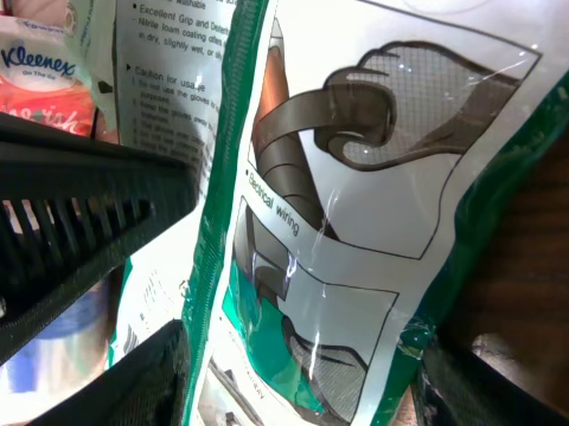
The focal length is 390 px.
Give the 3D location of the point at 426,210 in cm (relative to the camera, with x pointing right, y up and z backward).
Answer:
(2.9, 0.1, -7.9)

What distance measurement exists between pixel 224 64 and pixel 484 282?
0.084m

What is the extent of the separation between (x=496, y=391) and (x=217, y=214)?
0.260ft

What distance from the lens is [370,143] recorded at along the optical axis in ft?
0.261

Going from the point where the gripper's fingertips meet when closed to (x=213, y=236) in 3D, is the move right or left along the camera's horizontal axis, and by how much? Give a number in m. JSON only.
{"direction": "left", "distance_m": 0.023}

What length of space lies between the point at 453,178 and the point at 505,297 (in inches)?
1.08

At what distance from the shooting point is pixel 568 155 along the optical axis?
0.068 meters

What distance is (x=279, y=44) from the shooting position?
0.084m

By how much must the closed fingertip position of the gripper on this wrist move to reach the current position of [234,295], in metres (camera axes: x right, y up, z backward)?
(-0.017, 0.010, -0.018)

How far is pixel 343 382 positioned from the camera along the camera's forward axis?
3.84 inches

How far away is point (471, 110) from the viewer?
72mm

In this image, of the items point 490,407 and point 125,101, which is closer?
point 490,407

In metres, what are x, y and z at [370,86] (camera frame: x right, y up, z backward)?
(0.017, 0.025, -0.077)

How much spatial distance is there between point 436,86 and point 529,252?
0.037m

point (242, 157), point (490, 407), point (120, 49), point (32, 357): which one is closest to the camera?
point (490, 407)

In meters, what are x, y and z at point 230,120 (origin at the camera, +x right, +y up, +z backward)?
(-0.014, 0.024, -0.101)

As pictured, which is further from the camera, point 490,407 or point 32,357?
point 32,357

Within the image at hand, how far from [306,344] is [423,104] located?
64mm

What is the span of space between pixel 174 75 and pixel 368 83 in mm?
66

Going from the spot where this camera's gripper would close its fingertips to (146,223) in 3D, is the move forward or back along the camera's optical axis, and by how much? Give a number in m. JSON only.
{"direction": "forward", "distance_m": 0.025}

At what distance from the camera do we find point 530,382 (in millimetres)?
76

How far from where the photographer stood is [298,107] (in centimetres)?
8.5

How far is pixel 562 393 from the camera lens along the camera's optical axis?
0.073 meters

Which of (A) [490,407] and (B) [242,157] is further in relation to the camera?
(B) [242,157]

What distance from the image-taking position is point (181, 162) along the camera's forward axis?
5.07 inches

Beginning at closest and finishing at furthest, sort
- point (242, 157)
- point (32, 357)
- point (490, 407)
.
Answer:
point (490, 407) < point (242, 157) < point (32, 357)

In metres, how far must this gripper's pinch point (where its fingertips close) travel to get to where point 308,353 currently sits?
0.006
